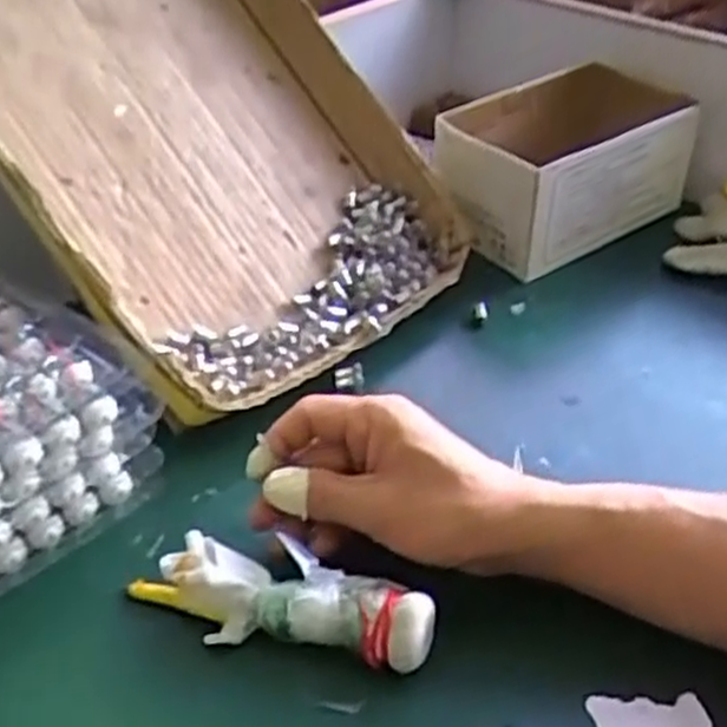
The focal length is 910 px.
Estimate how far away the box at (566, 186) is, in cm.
74.8
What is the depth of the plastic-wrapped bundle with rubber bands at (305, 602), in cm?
44.3
